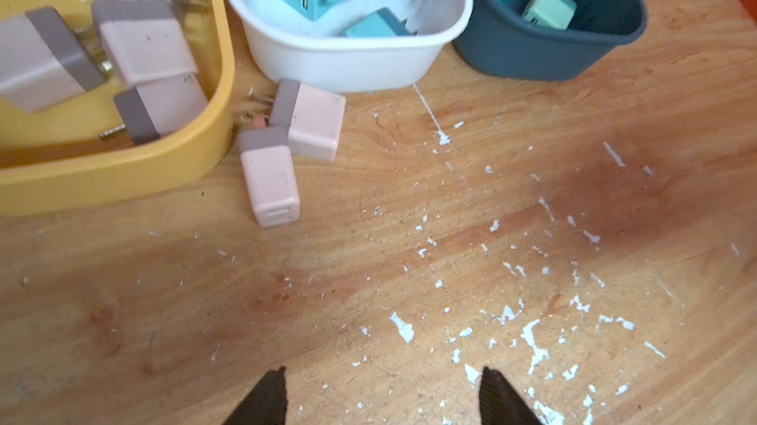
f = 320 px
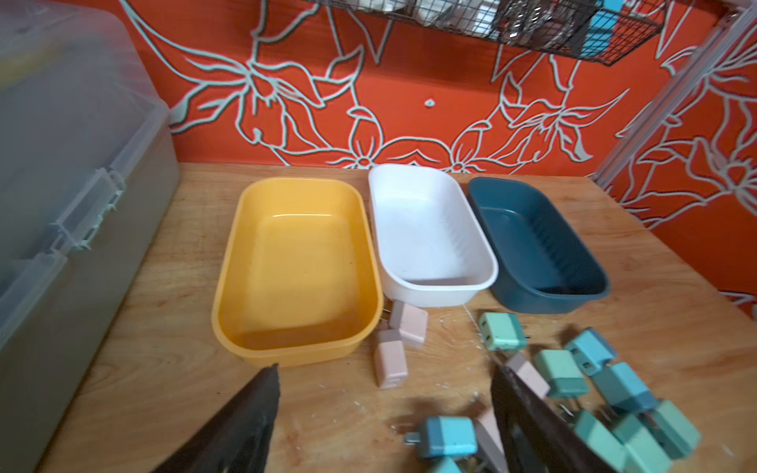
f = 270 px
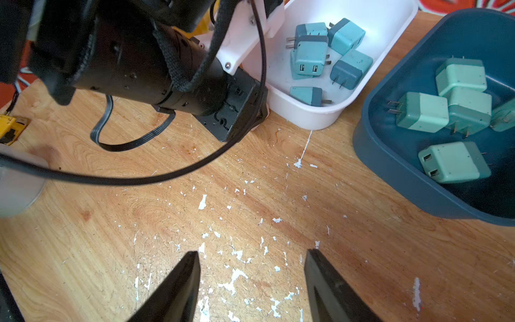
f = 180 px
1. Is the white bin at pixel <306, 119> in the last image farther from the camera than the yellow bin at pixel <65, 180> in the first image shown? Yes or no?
yes
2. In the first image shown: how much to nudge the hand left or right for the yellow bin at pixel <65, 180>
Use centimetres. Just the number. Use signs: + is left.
13.5
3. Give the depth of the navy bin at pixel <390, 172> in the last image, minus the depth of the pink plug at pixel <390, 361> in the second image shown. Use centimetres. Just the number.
-7.0
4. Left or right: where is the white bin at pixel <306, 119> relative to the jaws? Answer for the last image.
right
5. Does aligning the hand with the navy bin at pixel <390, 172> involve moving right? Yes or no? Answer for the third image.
yes
